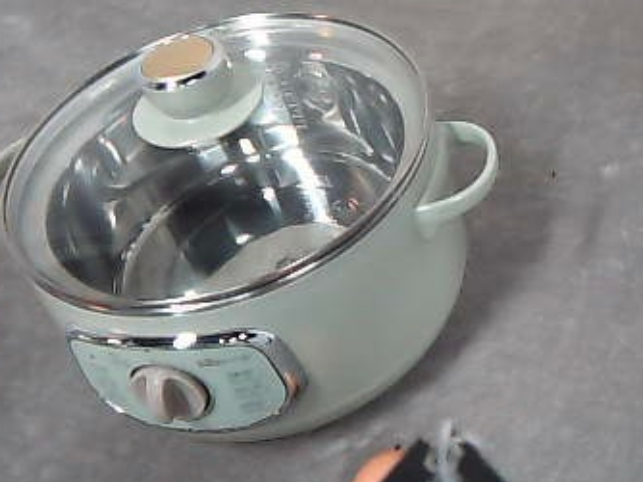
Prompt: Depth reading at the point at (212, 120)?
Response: 47 cm

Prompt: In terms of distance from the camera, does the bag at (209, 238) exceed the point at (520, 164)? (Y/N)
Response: bag not visible

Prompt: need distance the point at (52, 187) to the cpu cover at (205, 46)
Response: not in this picture

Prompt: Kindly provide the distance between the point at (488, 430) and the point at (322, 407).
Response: 9 cm

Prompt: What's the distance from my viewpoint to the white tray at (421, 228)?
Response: not in view

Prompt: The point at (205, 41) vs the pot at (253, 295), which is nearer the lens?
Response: the pot at (253, 295)

